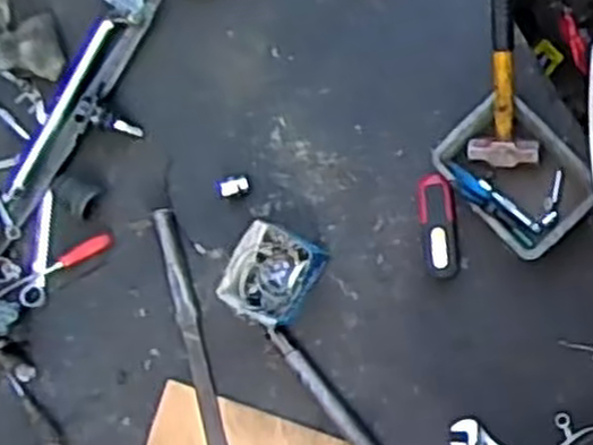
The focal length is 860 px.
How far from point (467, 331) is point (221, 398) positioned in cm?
44.7

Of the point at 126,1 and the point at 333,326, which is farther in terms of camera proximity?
the point at 126,1

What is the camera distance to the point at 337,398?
1.47 metres

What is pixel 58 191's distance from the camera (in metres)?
1.64

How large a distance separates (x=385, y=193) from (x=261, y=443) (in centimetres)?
48.7

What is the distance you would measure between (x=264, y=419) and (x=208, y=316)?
0.670 feet

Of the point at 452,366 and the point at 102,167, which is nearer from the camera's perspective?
the point at 452,366

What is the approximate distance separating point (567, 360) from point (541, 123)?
0.40 metres

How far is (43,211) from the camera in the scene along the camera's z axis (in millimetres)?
1650

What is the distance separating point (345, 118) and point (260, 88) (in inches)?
6.23

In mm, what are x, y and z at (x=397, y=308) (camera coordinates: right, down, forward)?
(177, 148, 1473)

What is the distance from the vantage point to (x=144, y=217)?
1.61m

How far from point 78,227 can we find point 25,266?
13.8 centimetres

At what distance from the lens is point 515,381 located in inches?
55.57

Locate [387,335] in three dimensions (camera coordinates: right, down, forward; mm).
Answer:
(159, 195, 1474)

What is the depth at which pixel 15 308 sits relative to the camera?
163.1cm

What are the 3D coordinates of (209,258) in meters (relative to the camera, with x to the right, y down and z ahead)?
(-0.141, 0.067, 1.563)

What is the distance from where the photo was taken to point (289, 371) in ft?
4.94

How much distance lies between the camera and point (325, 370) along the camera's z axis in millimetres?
1482

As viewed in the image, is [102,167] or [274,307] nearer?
[274,307]

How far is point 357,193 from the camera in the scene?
4.969 ft
